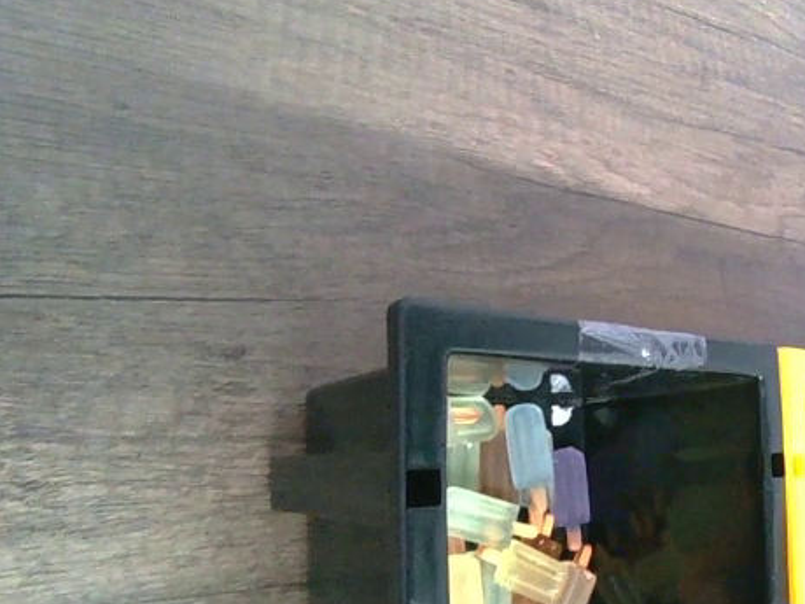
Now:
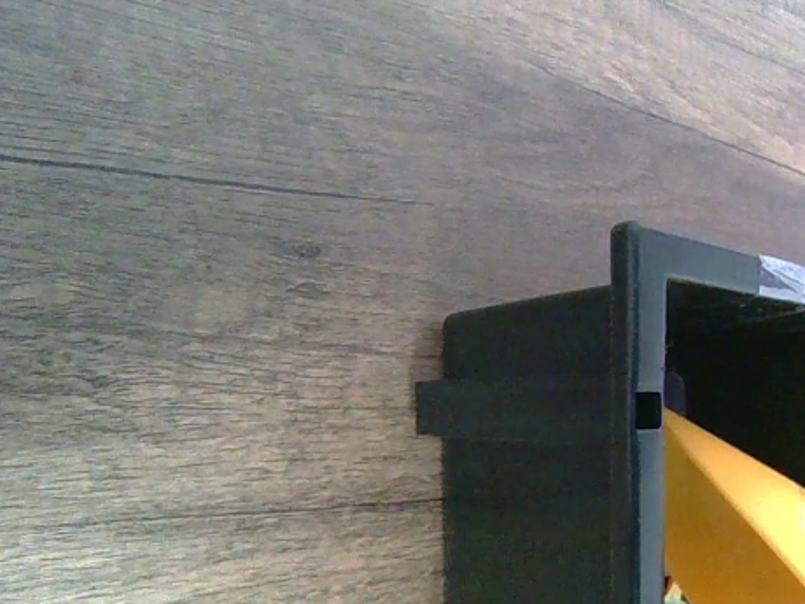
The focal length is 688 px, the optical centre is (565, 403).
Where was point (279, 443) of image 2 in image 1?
[206, 531]
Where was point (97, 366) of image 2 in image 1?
[27, 472]
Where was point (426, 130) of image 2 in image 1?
[349, 232]
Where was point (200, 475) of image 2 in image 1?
[127, 565]
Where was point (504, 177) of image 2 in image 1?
[431, 267]
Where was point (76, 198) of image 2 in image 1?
[9, 325]
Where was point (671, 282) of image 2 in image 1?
moved
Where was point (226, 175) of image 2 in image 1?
[153, 292]
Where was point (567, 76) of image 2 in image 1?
[495, 167]
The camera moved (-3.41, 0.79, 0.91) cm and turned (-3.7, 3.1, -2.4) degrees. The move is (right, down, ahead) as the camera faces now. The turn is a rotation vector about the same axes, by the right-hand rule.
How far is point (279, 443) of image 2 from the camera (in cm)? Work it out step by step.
In image 1: (206, 531)
Lens distortion: small
With the camera's turn undone = (206, 531) rotated by (3.7, -3.1, 2.4) degrees = (157, 473)
Parallax in x = 157 - 279 = -122 px
Pixels from centre = 157 - 565 = -408 px
Depth = (focal length · move right - pixels from centre · move ahead) / parallax = (688 · (-3.41) - (-408) · 0.91) / (-122) = (-2346.08 - (-371.28)) / (-122) = -1974.8 / (-122) = 16.2 cm
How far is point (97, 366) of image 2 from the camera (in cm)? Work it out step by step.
In image 1: (27, 472)
Lens distortion: too large to triangulate
Depth by eye ≈ 13.4 cm
